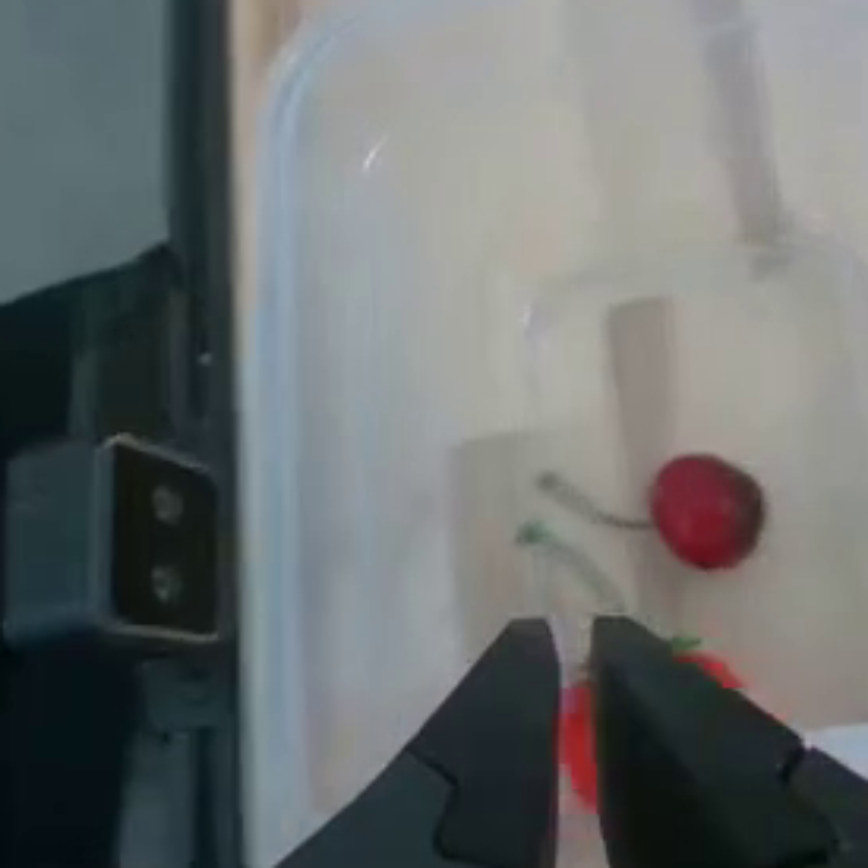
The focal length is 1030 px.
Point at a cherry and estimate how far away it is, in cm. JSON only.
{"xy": [705, 490], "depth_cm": 21.5}
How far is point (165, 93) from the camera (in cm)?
30.1
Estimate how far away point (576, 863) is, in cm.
21.7
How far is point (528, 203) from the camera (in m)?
0.255
